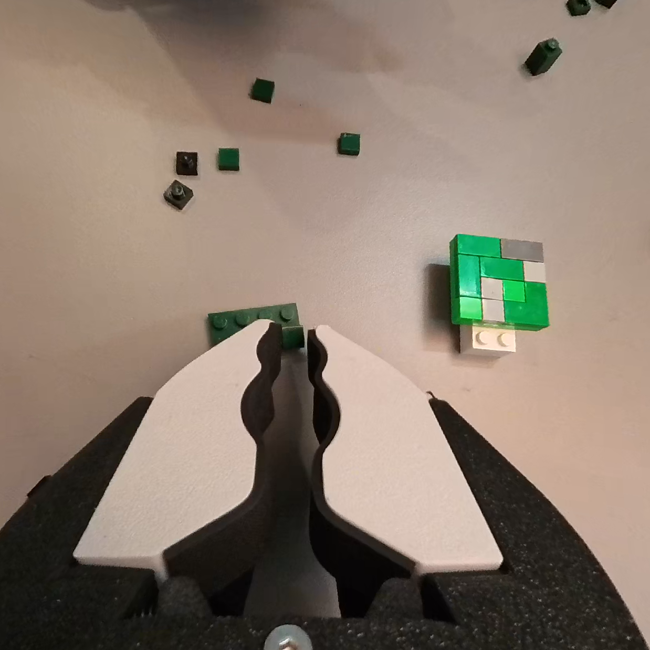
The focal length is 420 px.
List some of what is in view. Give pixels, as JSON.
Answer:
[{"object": "dark green plate", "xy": [245, 316]}]

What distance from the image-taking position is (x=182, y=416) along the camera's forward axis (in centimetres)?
8.5

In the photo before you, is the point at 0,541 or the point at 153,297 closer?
the point at 0,541

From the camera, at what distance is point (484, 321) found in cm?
15.1

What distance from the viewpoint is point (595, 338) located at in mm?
174

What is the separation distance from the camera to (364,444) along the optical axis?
0.268 ft

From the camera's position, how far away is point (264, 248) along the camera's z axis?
0.163 metres

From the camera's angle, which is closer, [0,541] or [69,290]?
[0,541]

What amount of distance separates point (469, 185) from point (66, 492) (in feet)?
0.586

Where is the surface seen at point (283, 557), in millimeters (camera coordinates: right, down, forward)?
(-14, 77, 133)

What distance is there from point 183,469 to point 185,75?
0.553 ft

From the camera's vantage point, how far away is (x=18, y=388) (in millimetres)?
134

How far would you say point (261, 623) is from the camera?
48mm

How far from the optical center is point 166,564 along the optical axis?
0.058 meters

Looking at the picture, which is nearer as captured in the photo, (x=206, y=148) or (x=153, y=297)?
(x=153, y=297)

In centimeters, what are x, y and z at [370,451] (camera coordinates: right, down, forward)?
(0.9, 2.5, 8.0)

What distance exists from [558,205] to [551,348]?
0.062 metres

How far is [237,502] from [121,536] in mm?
19
